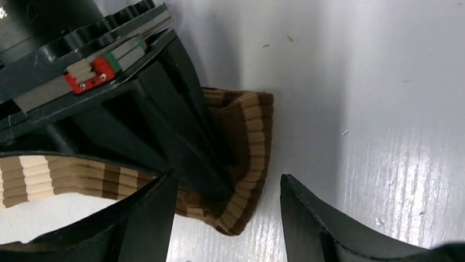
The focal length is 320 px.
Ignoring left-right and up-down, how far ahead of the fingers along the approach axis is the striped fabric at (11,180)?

4.1 centimeters ahead.

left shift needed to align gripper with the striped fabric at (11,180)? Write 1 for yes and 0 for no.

1

